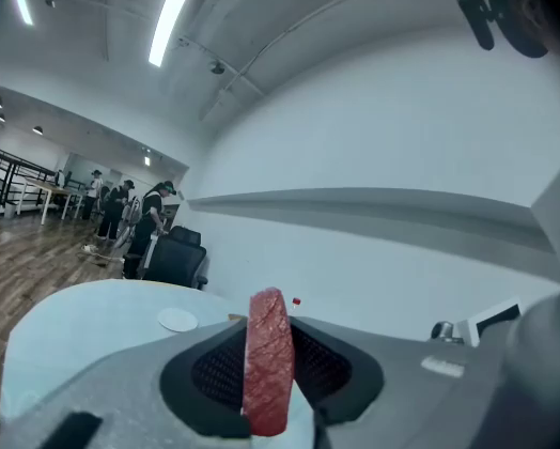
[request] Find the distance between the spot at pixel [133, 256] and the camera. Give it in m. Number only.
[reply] 0.880
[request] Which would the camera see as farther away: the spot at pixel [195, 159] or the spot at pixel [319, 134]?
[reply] spot at pixel [195, 159]
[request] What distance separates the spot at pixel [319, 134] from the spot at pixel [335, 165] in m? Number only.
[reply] 0.314
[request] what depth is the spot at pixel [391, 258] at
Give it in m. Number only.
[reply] 0.599
